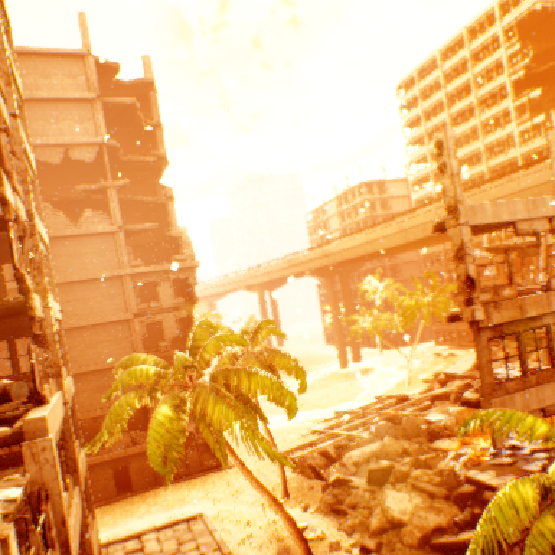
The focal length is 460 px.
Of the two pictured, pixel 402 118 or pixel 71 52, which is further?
pixel 402 118

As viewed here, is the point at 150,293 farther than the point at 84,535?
Yes

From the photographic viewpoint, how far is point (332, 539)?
19155 mm

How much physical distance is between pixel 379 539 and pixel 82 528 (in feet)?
39.2

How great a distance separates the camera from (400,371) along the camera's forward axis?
6699 centimetres

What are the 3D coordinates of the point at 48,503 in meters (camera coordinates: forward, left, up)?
(8.85, 4.60, -4.56)

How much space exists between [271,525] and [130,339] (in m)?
16.3

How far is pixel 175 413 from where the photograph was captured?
17320 mm

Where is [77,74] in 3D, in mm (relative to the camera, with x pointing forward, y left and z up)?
(33261, 14018, 14003)

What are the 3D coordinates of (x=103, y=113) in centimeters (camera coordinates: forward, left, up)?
(3338, 1233, 1140)

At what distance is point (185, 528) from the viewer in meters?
23.5

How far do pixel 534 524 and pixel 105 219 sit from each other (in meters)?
30.5

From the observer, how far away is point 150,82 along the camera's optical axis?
126ft

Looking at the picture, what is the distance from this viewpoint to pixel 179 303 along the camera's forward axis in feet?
111

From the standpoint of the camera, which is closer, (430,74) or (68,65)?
(68,65)

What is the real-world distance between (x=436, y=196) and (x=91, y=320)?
55579 millimetres

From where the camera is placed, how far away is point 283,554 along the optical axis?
19587 mm

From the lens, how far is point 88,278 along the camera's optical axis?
103ft

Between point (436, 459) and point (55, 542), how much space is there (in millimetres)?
22416

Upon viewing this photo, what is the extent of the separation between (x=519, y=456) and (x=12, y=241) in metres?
18.3

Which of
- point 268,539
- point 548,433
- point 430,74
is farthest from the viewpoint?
point 430,74

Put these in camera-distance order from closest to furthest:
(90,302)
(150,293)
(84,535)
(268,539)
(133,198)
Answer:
(84,535) → (268,539) → (90,302) → (133,198) → (150,293)

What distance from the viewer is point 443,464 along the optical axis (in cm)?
2494
